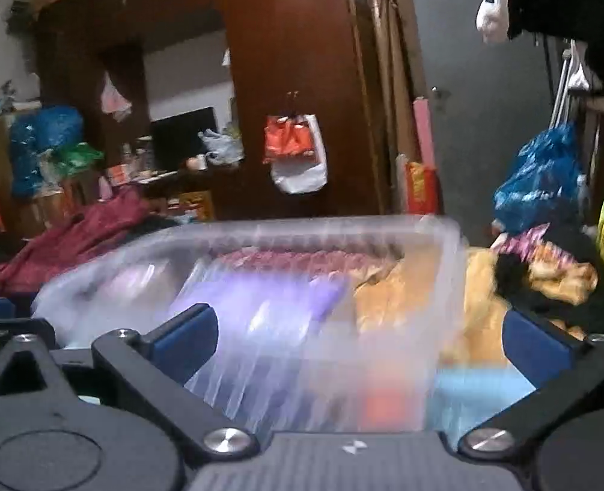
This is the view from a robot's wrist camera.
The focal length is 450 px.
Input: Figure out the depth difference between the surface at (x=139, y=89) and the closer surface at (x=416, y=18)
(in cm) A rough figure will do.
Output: around 96 centimeters
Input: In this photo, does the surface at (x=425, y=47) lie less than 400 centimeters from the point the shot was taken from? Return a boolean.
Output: true
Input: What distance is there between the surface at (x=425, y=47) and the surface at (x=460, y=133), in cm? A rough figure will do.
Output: around 55 centimeters
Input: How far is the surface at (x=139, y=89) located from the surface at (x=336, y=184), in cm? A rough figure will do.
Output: around 192 centimeters
